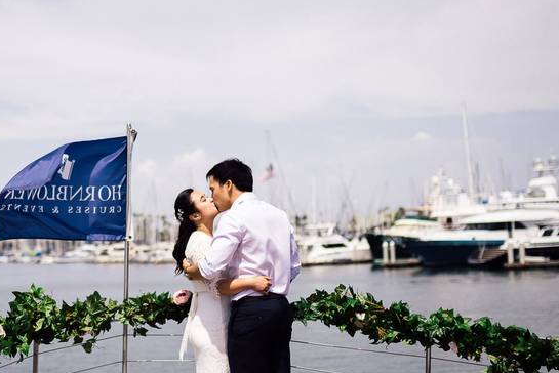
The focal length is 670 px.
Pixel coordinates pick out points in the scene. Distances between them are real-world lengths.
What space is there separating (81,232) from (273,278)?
5.73 ft

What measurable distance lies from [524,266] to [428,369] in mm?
56159

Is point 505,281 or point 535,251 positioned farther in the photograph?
point 535,251

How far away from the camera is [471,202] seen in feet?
244

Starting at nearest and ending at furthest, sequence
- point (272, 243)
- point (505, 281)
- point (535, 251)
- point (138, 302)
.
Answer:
point (272, 243), point (138, 302), point (505, 281), point (535, 251)

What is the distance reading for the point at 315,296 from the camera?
16.1 feet

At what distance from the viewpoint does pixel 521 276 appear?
2004 inches

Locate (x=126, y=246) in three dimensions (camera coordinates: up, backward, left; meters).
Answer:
(-0.52, -5.66, 1.32)

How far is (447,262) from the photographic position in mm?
62991

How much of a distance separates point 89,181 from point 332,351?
686 inches

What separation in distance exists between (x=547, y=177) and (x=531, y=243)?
16.1 meters

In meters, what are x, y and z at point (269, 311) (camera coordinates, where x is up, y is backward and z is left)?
(-0.78, -4.17, 0.07)

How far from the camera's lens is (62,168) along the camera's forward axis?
16.8 feet

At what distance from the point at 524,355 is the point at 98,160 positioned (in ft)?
11.0

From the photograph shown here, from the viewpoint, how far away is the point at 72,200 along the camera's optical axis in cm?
514

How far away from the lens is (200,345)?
437 centimetres

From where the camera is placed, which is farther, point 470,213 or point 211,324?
point 470,213

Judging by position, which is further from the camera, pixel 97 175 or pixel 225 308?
pixel 97 175

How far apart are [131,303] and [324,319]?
1466mm

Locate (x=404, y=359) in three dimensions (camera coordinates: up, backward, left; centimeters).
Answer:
(-525, -2060, -375)

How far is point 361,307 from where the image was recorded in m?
4.73

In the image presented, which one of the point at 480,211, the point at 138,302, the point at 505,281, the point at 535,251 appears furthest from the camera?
the point at 480,211

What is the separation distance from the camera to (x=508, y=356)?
13.6 feet
